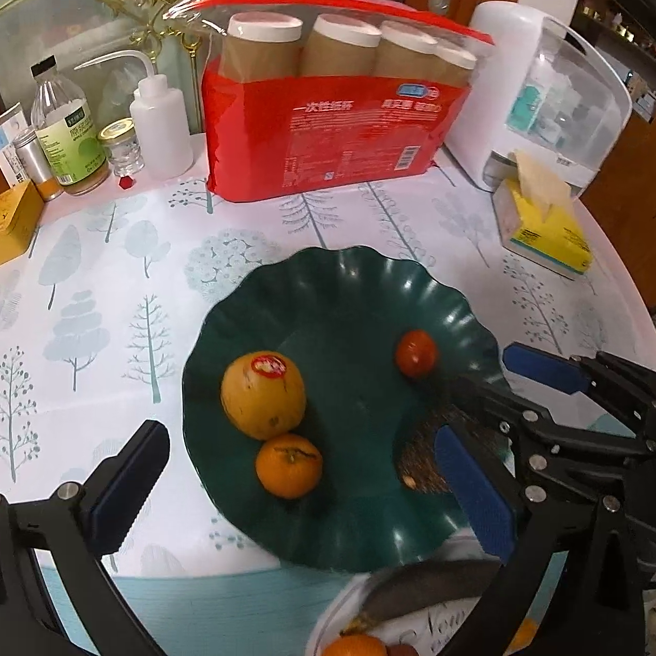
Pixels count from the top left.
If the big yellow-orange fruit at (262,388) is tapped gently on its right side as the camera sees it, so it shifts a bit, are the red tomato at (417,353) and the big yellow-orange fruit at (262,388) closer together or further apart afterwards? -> further apart
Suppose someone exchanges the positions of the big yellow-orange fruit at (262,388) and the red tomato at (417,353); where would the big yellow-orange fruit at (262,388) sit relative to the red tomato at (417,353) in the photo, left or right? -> right
